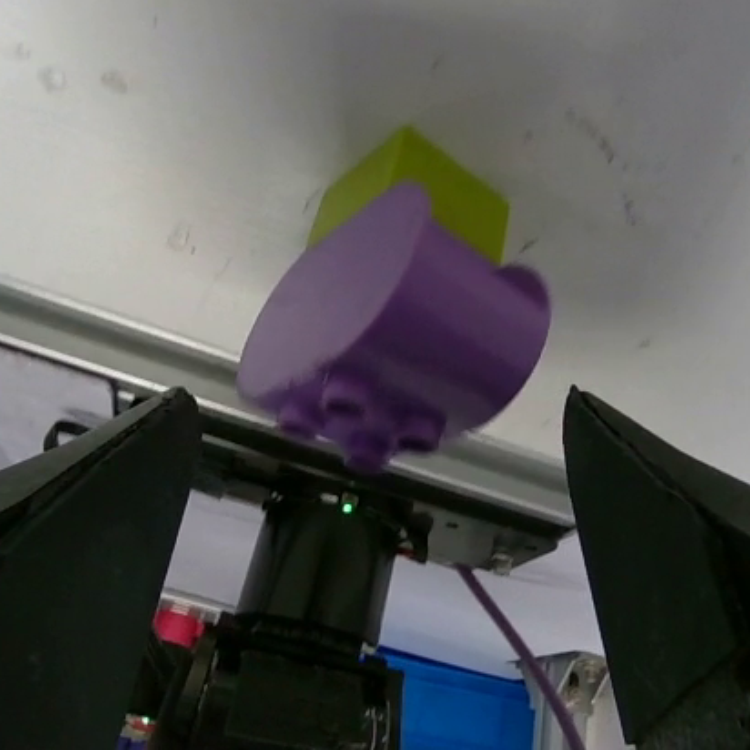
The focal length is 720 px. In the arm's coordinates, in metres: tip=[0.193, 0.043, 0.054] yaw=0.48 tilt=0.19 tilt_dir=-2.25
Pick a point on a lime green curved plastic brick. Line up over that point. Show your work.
Lime green curved plastic brick: at (472, 212)
Spot straight below the gripper: (421, 230)
Offset right in the picture: about 0.012 m
Offset up in the picture: about 0.022 m
Picture right, in the arm's axes = (cos(yaw), sin(yaw)) = (cos(0.48), sin(0.48)) = (0.887, 0.462)
Picture up, in the arm's axes = (-sin(yaw), cos(yaw)) = (-0.462, 0.887)
Move = offset right * picture right + offset up * picture up = 0.012 * (0.887, 0.462) + 0.022 * (-0.462, 0.887) = (0.000, 0.025) m
Goal = tip + move = (0.193, 0.043) + (0.000, 0.025) = (0.193, 0.068) m
Distance to move = sqrt(0.000^2 + 0.025^2) = 0.025 m
Lined up to begin with (within 0.02 m)? 0.025 >= 0.02, so no
